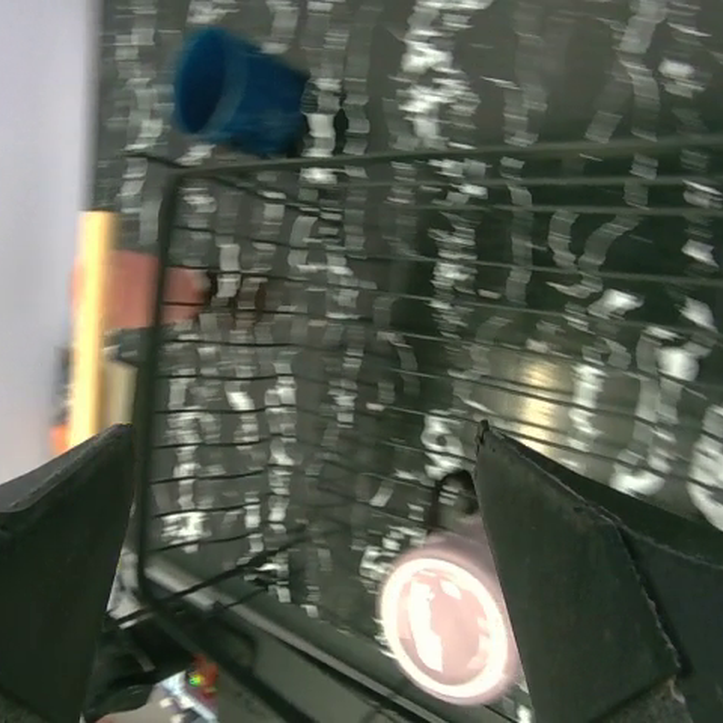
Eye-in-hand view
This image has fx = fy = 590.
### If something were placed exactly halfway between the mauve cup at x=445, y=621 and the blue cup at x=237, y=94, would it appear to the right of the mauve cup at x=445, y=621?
no

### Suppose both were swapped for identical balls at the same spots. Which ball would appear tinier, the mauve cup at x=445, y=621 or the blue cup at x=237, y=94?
the blue cup

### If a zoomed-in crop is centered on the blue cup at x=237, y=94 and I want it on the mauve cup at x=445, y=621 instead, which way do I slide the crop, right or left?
right

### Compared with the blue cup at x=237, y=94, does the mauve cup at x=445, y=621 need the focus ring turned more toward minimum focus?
yes

